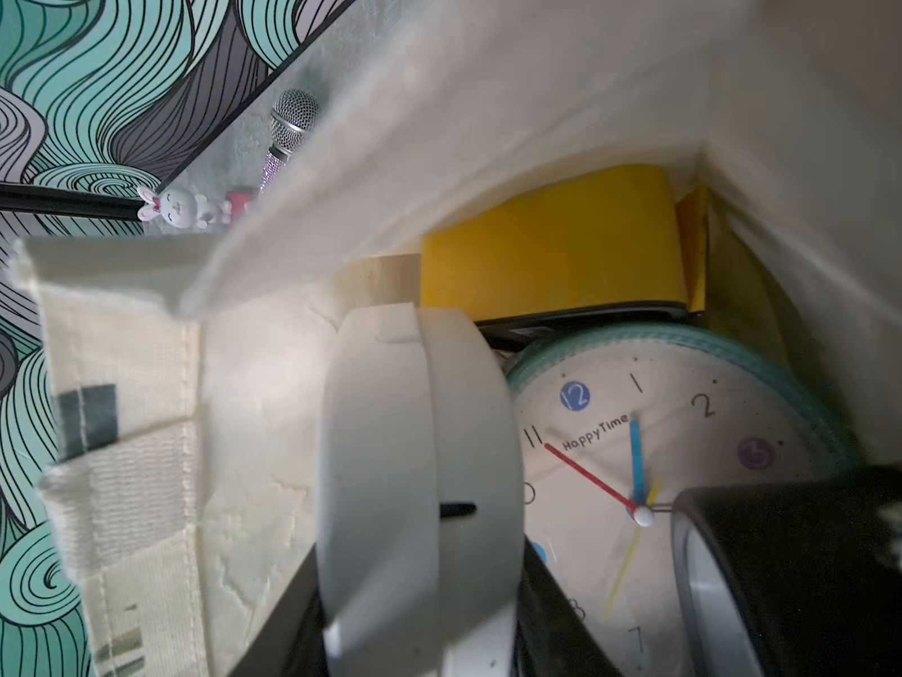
jaw alignment to the white clock (cm; use signs: + is right and down) = 9.2, -1.5
the white clock depth along approach from the fingertips (cm) = 3.0
